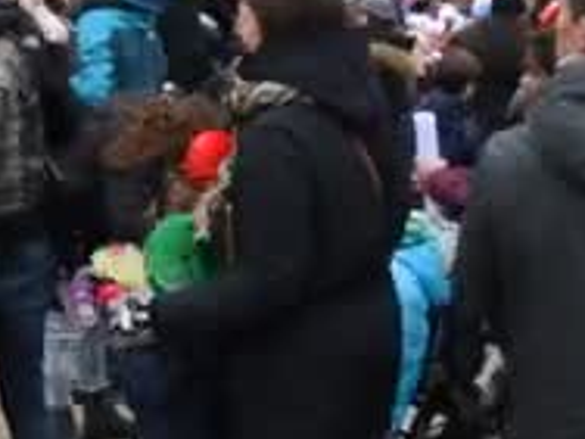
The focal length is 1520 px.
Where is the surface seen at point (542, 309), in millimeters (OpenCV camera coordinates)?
(450, 163, 2715)

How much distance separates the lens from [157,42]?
19.6ft

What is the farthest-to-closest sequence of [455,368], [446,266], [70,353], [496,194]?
[70,353], [446,266], [455,368], [496,194]

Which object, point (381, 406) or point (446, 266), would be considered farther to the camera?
point (446, 266)

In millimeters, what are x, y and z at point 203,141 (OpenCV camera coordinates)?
(-200, -179, 3526)

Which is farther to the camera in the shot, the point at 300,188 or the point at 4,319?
the point at 4,319

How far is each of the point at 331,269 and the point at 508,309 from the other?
443mm

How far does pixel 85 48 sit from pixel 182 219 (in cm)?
230

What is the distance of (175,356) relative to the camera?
3.29 metres

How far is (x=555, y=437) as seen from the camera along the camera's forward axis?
8.99 ft

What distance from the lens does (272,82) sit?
3.17 m

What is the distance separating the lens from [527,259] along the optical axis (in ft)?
8.90

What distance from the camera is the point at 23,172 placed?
14.0ft

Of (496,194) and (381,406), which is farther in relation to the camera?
(381,406)

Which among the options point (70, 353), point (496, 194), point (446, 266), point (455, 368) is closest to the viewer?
point (496, 194)

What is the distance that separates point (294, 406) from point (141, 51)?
114 inches

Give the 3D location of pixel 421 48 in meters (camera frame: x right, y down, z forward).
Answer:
(0.67, -0.89, 7.87)

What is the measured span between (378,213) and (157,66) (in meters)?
2.93

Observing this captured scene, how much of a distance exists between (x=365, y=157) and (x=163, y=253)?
55 centimetres

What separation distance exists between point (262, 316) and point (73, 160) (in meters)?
1.52

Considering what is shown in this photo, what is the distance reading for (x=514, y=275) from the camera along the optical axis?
2.75 meters

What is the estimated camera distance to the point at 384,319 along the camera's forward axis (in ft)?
10.5

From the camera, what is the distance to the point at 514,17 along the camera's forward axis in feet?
22.2
